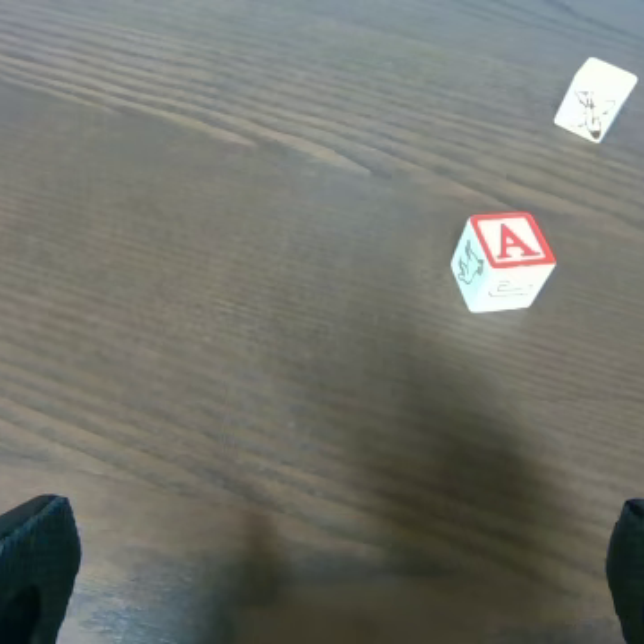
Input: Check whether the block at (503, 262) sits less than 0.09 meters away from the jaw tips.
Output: no
